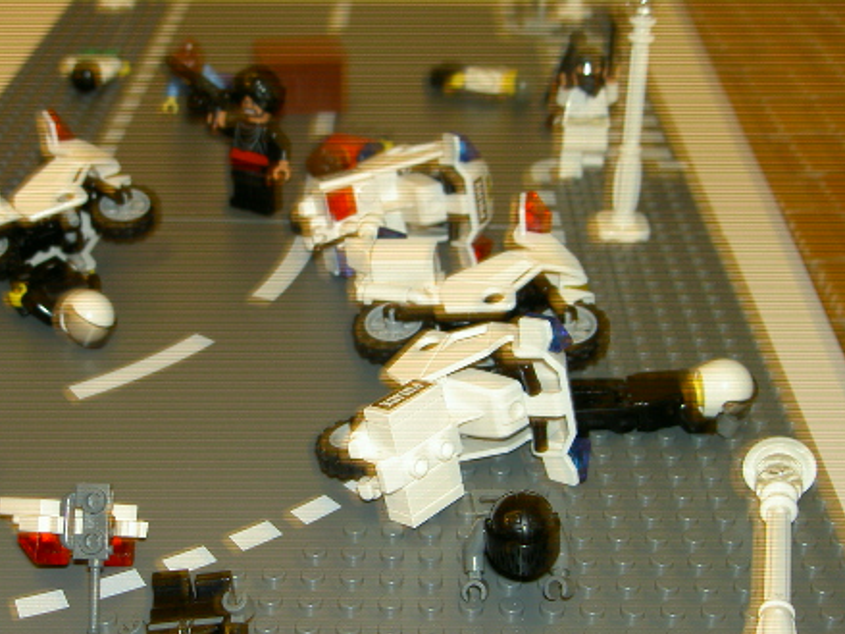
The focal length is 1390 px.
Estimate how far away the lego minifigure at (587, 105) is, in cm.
46.0
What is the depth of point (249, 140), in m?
0.42
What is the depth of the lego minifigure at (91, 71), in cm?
55.3
